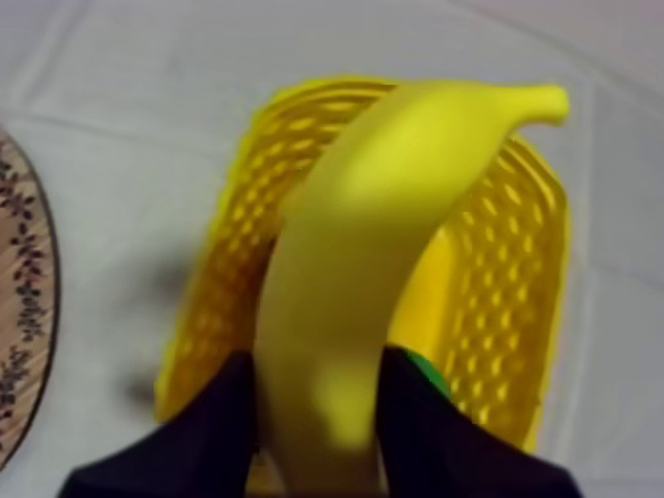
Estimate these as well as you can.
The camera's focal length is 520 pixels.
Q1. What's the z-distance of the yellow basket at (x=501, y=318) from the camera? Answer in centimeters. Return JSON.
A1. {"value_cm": 28.5}

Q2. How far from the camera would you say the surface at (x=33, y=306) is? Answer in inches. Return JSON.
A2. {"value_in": 11.0}

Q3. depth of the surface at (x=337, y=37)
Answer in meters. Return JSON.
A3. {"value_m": 0.371}

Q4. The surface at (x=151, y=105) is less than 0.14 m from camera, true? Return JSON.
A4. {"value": false}

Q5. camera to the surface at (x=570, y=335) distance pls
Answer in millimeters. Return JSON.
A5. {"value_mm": 348}

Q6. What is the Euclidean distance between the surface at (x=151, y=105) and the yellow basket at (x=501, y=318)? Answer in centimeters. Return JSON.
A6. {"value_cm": 26.9}

